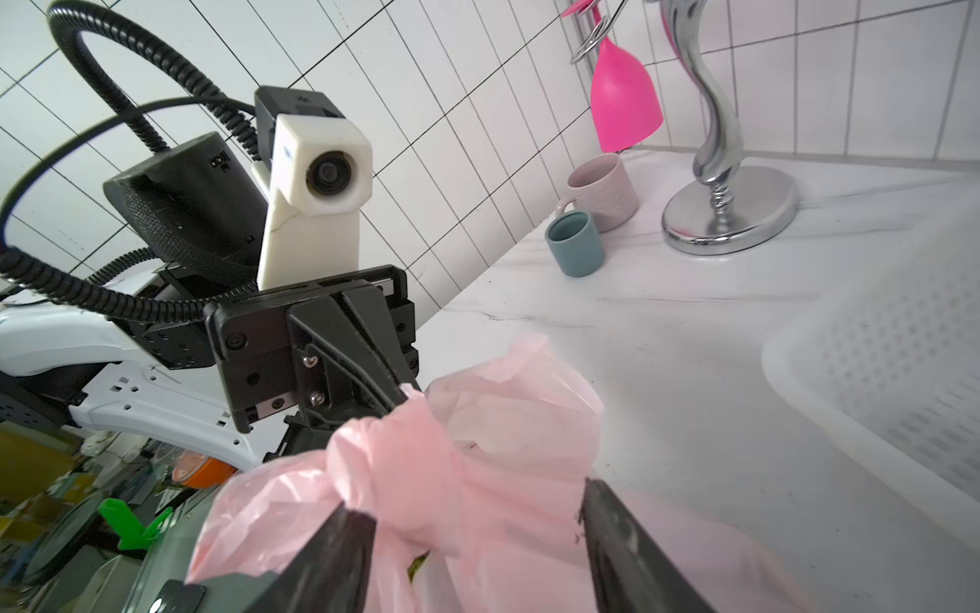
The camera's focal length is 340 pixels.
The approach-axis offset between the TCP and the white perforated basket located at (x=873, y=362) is fourteen centimetres.
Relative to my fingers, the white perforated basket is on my right.
